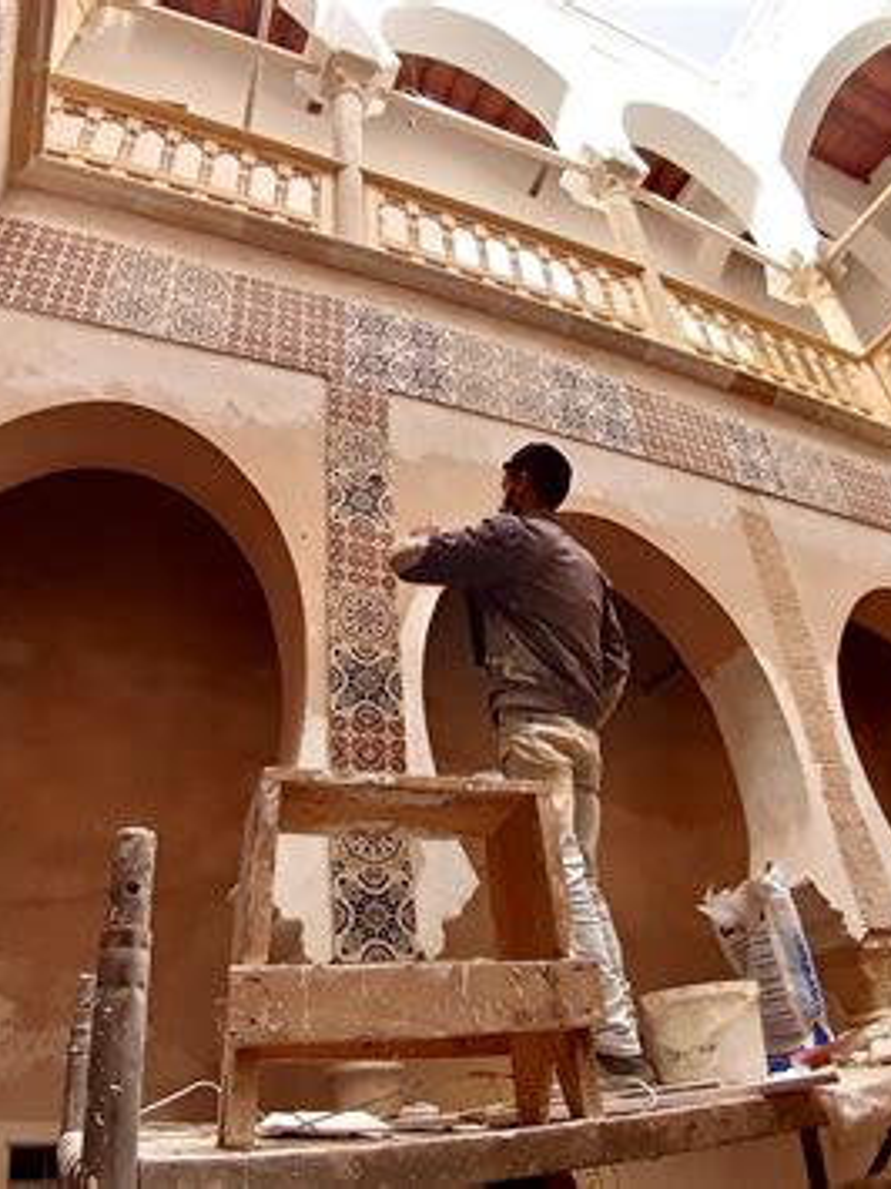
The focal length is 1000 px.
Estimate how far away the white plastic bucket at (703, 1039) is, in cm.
212.5
